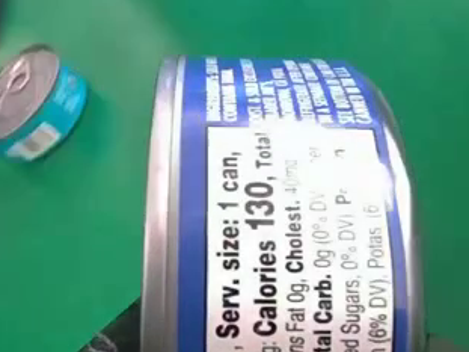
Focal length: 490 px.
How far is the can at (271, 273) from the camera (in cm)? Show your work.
True span ≈ 3.1 cm
Edge pixels: (145, 273), (418, 273)
Span in the image = 418 - 145 = 273 px
Depth = focal length × true span / span in the image = 490 × 3.1 / 273 = 5.6 cm
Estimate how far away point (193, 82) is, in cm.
6.7
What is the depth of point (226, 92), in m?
0.066
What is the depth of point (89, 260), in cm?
28.0
